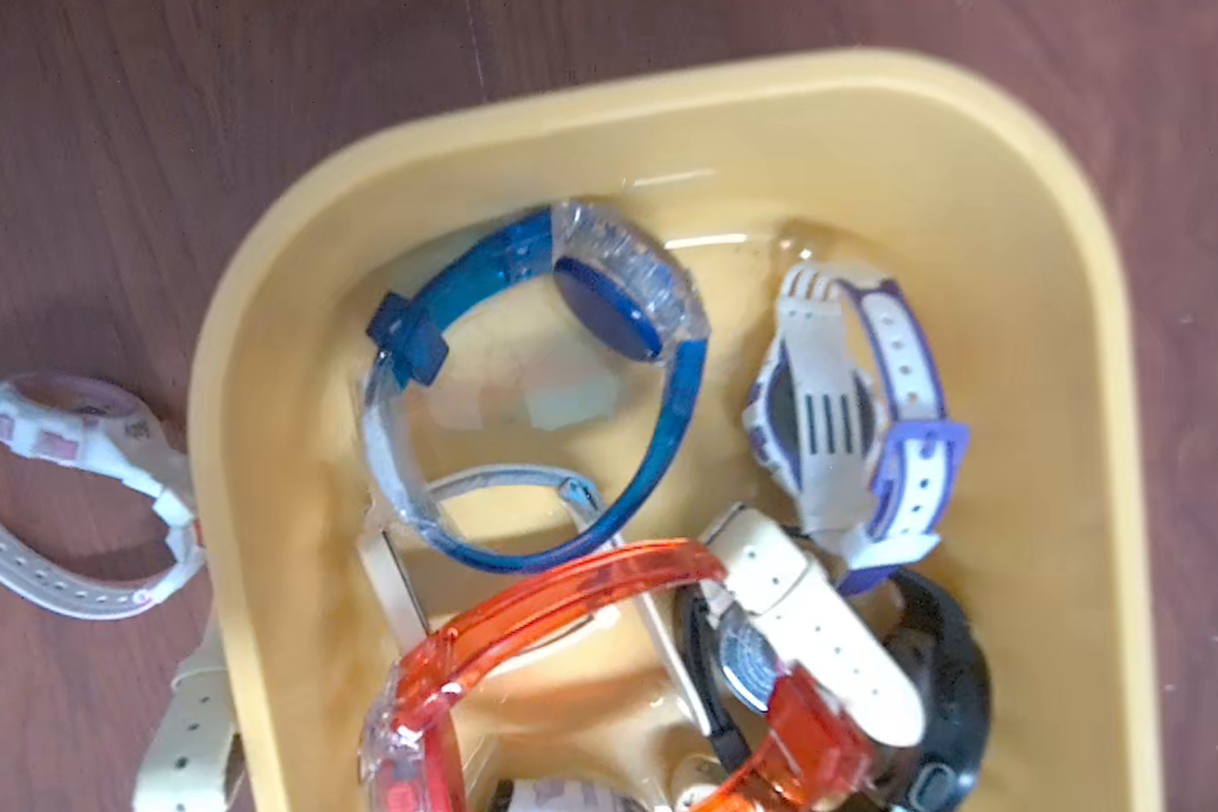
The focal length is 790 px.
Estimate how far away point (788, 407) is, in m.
0.18
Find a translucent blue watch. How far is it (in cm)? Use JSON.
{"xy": [624, 287], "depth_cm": 16.8}
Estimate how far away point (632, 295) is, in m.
0.17
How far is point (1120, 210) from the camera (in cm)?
20.4
